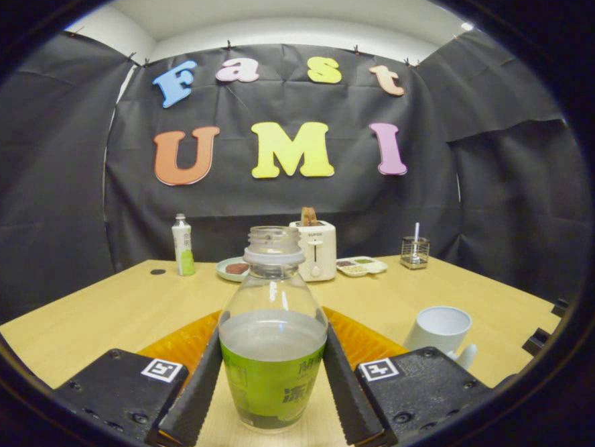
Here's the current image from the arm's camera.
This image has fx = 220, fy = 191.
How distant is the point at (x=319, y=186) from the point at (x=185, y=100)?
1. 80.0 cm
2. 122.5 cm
1
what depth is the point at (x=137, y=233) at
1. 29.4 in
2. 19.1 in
1
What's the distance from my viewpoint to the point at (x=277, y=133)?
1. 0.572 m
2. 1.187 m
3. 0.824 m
3
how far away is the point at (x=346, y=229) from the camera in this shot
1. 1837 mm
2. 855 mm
2
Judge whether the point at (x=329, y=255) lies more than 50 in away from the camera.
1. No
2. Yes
1
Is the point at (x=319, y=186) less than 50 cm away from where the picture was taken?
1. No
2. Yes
1
